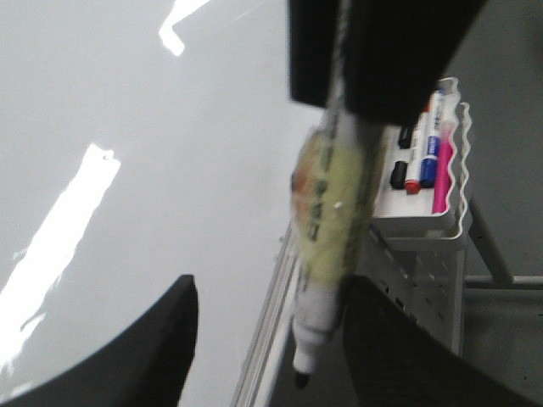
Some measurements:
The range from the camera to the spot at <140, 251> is 248 millimeters.
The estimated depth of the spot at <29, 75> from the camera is 300 millimeters.
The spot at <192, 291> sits 105 millimeters from the camera.
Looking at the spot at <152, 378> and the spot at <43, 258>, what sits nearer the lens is the spot at <152, 378>.
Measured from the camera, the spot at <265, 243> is 263 millimeters away.
